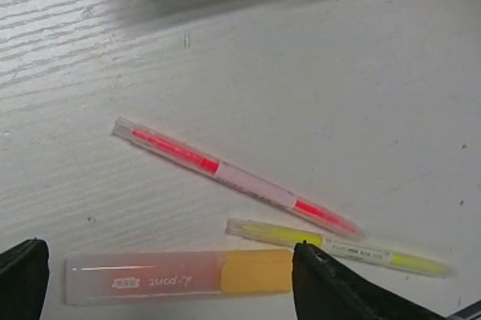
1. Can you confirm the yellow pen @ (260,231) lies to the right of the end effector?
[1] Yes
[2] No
[1] Yes
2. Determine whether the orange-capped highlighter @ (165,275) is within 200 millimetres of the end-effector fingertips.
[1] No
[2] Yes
[2] Yes
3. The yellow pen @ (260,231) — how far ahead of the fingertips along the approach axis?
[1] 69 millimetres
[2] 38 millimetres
[1] 69 millimetres
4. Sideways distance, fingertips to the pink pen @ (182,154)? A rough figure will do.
3 millimetres to the right.
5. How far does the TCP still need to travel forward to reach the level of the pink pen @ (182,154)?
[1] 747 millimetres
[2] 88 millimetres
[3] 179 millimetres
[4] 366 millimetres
[2] 88 millimetres
